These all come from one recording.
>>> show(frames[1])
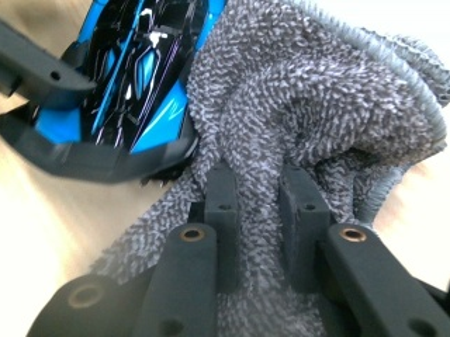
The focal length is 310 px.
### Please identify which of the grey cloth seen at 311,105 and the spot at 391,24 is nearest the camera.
the grey cloth seen at 311,105

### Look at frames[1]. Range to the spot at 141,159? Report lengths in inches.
4in

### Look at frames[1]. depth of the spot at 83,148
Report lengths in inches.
4in

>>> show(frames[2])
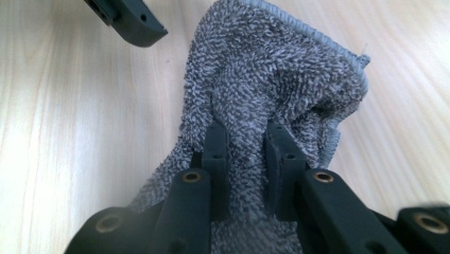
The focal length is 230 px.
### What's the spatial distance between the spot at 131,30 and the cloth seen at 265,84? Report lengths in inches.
3in

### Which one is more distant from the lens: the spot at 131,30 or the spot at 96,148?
the spot at 96,148

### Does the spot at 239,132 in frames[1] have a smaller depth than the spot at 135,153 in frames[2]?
yes

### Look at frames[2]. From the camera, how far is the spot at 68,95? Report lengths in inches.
6in

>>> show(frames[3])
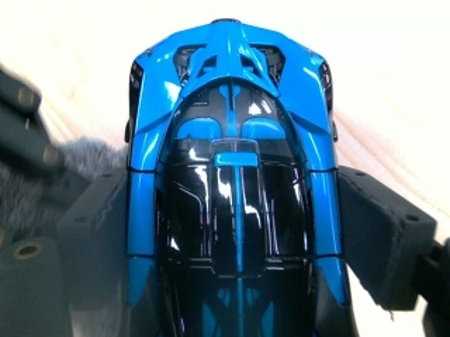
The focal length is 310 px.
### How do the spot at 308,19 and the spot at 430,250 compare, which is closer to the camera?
the spot at 430,250

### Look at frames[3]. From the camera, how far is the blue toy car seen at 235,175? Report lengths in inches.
3in

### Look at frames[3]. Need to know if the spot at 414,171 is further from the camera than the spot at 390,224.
yes

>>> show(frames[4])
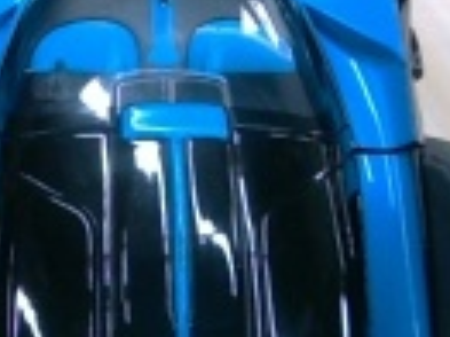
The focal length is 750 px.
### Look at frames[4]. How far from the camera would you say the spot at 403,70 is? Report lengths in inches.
4in

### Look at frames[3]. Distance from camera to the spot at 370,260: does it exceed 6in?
no

